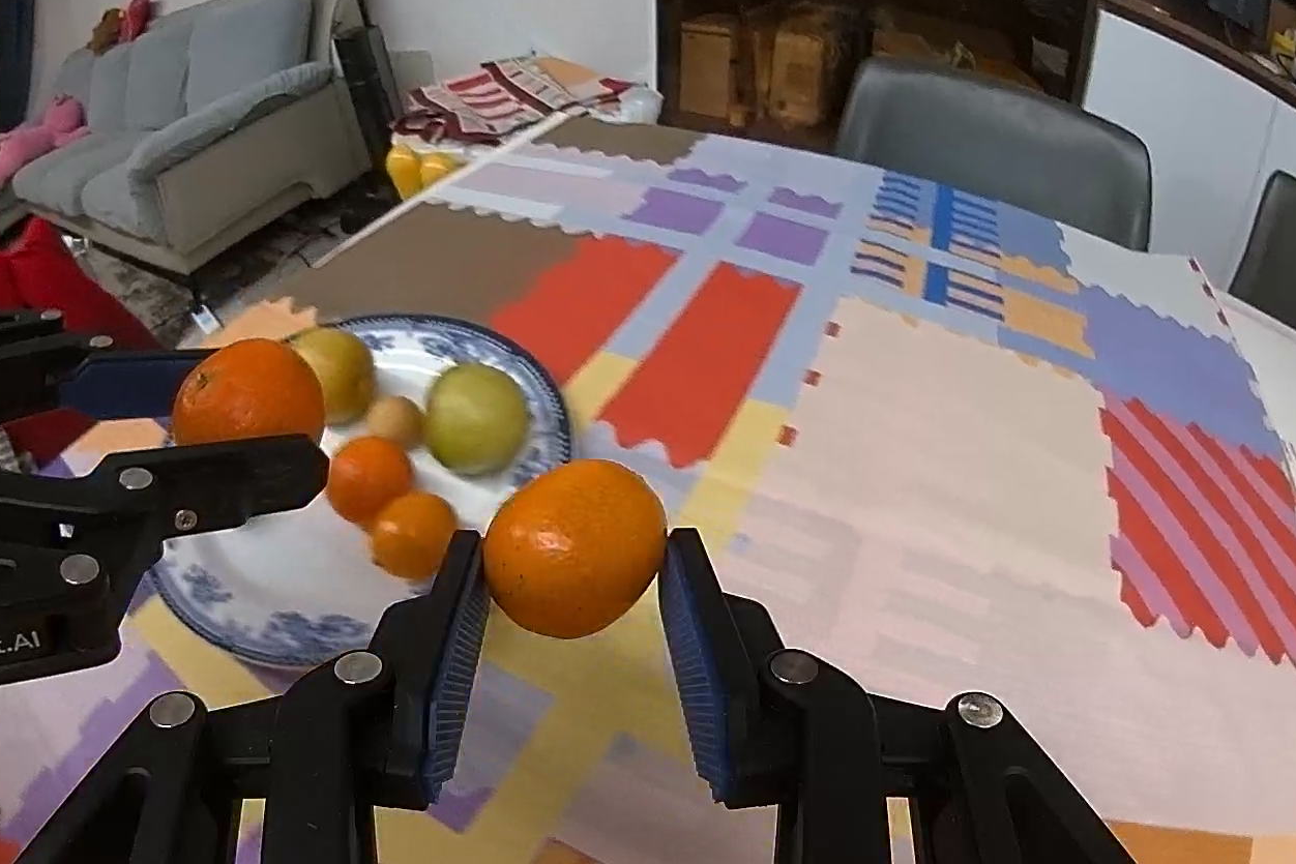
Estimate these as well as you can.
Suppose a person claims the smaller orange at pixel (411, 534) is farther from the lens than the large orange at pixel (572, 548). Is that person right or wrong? right
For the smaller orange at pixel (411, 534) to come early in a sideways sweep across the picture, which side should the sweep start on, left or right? left
